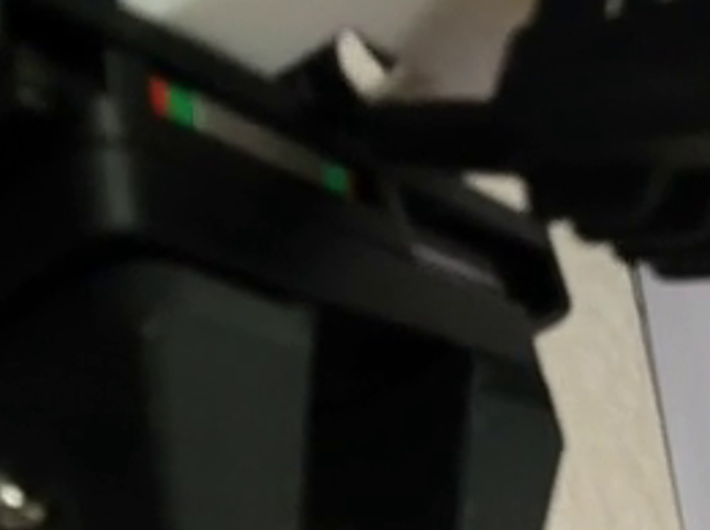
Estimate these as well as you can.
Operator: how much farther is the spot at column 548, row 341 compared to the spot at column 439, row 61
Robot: About 66.7 cm.
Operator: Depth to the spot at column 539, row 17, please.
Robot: 11.1 cm from the camera.
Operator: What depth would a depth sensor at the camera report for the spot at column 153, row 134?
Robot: 12.0 cm, roughly.
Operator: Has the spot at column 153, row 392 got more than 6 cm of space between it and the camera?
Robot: yes
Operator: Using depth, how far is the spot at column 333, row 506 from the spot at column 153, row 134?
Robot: It comes to 5.0 cm.
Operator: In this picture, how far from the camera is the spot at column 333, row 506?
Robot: Depth: 14.9 cm.
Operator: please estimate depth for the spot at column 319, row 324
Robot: Estimated at 13.3 cm.
